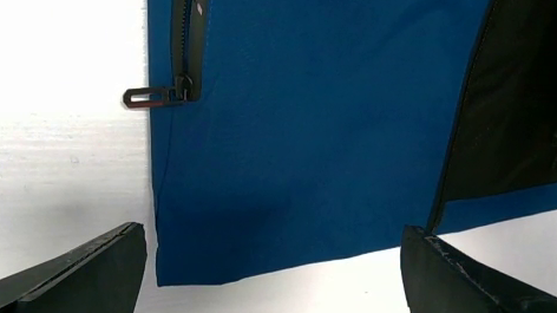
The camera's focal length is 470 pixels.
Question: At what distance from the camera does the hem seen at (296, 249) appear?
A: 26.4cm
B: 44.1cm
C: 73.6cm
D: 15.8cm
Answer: A

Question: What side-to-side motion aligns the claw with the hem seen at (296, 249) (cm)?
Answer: 1.0cm right.

